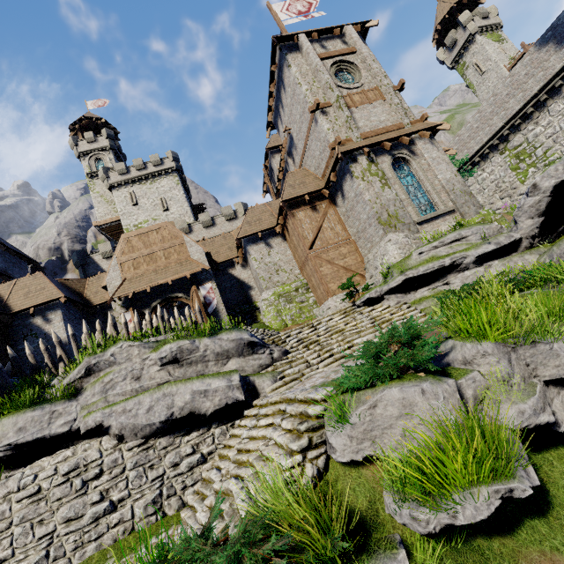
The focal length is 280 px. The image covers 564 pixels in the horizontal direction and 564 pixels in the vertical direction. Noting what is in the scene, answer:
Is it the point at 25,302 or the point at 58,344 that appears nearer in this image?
the point at 58,344

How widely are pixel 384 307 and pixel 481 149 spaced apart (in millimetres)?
21254

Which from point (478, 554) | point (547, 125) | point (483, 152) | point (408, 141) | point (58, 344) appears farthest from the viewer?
point (483, 152)

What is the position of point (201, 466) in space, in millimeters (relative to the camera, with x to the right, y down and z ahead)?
(-2473, 5662, 8648)

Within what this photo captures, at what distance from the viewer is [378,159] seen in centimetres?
1566

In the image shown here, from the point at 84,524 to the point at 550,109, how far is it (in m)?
32.4

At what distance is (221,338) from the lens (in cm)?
1030

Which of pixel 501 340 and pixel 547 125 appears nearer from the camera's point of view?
pixel 501 340

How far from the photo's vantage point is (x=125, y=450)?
834 cm

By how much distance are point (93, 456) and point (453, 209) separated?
1835 centimetres

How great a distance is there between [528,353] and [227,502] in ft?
21.3

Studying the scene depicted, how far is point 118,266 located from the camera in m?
18.4

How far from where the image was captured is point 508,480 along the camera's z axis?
10.3ft

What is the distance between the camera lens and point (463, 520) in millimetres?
3064

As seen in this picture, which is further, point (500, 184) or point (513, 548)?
point (500, 184)

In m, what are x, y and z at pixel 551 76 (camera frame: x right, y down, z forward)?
(17.65, -13.49, 18.48)

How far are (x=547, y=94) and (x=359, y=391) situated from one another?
1049 inches

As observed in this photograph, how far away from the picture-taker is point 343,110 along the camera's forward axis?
1600 centimetres

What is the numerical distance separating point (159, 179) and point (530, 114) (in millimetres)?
43424

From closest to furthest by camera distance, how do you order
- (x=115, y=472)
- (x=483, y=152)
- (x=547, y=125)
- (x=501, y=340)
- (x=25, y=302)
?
(x=501, y=340), (x=115, y=472), (x=25, y=302), (x=547, y=125), (x=483, y=152)

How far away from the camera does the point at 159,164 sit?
4338 centimetres

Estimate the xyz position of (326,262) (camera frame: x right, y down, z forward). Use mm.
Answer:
(2633, -1173, 16688)

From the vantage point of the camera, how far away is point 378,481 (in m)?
4.43
